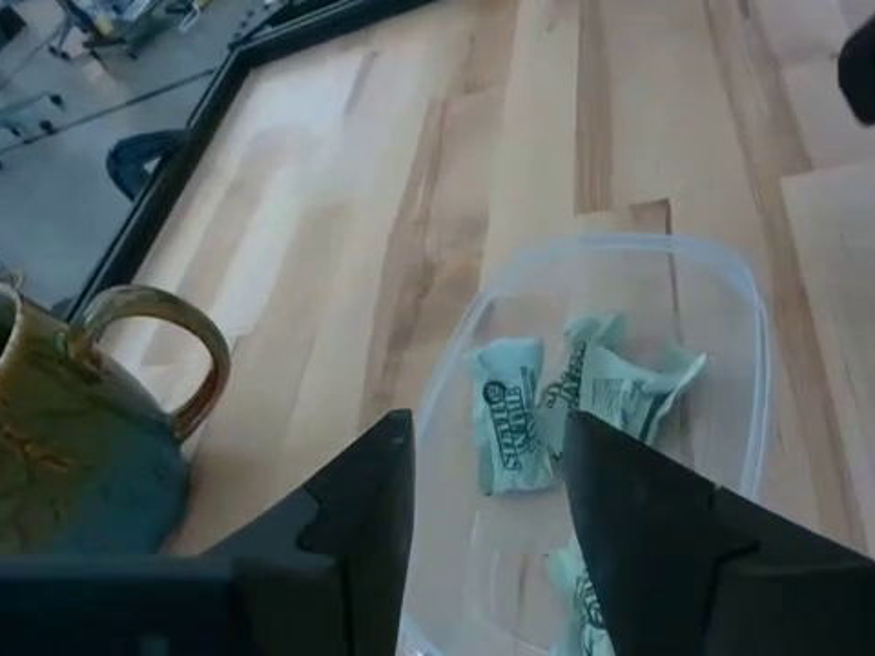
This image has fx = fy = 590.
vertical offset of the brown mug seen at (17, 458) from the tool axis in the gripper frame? Go 50 millimeters down.
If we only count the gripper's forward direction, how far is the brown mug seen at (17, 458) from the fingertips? About 72 millimeters.
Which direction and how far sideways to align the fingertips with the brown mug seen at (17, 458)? Approximately 150 millimeters to the left.
